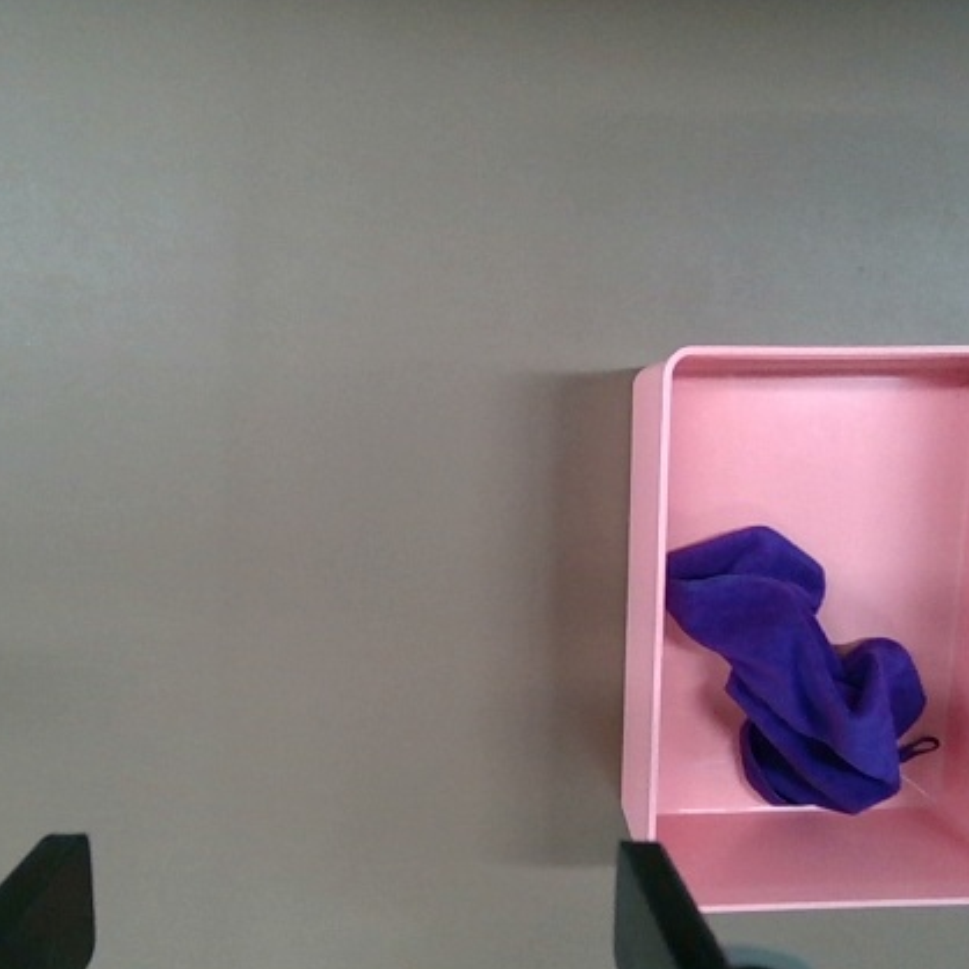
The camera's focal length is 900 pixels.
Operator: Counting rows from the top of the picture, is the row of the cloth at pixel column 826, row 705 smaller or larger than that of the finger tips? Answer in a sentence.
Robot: The row number is smaller for the cloth at pixel column 826, row 705.
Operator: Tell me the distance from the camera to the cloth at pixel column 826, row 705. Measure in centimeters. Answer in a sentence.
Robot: The z-distance from the camera to the cloth is 53.1 cm.
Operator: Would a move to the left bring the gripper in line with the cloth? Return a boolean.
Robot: False
